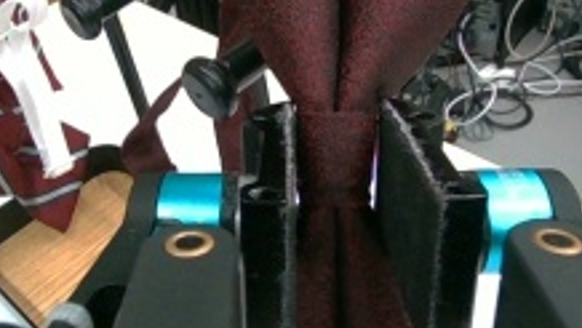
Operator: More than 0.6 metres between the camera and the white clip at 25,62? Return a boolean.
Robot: false
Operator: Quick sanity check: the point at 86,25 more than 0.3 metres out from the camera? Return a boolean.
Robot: false
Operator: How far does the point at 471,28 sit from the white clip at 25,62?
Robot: 1.381 metres
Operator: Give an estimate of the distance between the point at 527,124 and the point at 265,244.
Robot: 1.373 metres
